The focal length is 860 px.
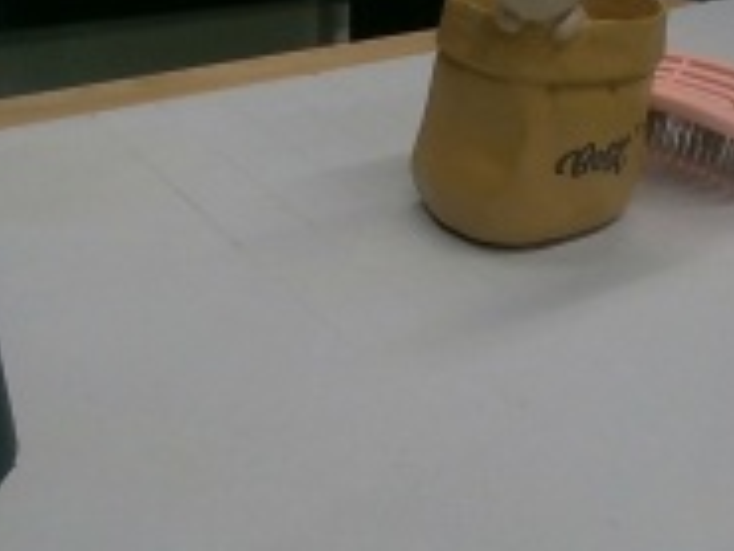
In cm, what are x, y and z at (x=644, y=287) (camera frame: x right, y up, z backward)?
(9.4, -0.4, -28.8)

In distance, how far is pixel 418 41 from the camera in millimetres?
580

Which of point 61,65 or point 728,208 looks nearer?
point 728,208

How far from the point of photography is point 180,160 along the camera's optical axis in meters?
0.372

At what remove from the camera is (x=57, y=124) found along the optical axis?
0.405 meters

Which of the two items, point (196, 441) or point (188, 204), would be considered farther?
point (188, 204)

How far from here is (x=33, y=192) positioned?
0.340 metres

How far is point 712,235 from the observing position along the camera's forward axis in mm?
321

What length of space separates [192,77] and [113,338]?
0.928 ft

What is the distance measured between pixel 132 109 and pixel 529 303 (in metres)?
0.238

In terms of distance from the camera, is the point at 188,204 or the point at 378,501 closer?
the point at 378,501

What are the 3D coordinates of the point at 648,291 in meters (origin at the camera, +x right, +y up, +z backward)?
(0.094, -0.006, -0.284)

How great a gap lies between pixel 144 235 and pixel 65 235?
2.8 centimetres

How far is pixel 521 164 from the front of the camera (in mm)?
288

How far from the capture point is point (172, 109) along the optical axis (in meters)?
0.425

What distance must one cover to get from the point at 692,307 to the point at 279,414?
0.461 feet

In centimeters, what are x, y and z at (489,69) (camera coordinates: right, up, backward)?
(4.0, 6.6, -28.1)

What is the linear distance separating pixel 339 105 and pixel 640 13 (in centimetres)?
16.7

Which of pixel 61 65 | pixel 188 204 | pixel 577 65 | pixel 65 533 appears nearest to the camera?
pixel 65 533

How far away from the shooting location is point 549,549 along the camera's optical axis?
0.188 metres

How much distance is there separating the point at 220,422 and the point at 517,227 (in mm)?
130

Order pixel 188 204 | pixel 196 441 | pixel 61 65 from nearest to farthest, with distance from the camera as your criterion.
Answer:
1. pixel 196 441
2. pixel 188 204
3. pixel 61 65

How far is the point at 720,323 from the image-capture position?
269 mm
